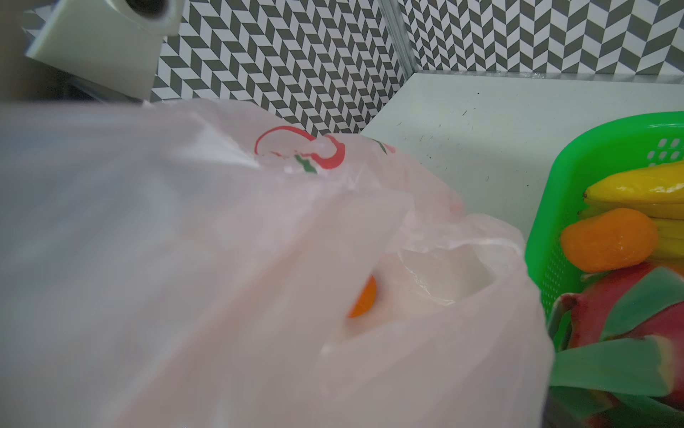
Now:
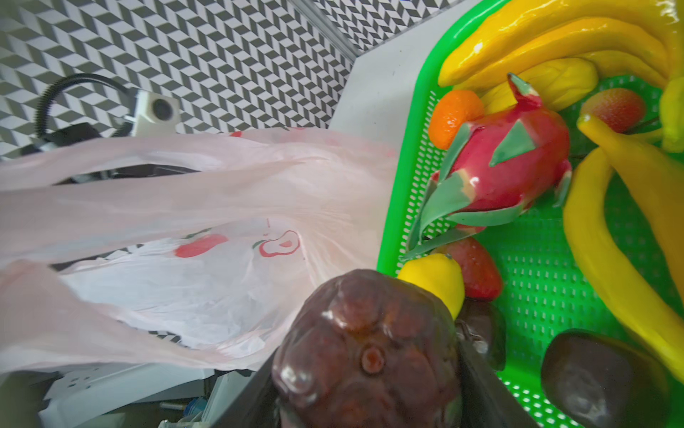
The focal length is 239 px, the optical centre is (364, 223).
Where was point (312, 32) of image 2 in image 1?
[379, 22]
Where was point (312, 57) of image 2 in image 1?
[369, 48]
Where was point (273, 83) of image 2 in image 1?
[317, 56]
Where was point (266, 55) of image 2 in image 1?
[323, 19]
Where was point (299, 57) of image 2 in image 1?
[356, 40]
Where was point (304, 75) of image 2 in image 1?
[353, 62]
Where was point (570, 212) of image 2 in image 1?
out of view
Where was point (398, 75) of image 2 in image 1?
[471, 118]
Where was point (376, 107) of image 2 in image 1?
[434, 141]
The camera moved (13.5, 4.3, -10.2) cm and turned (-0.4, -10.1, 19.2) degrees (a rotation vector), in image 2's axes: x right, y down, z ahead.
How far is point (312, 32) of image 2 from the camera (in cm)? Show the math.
Match in image 1: (379, 22)
Lens distortion: small, but non-square pixels can throw off triangulation
Depth ≈ 70.4 cm
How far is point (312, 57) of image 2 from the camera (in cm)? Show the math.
Match in image 1: (369, 48)
Lens distortion: small, but non-square pixels can throw off triangulation
Depth ≈ 72.1 cm
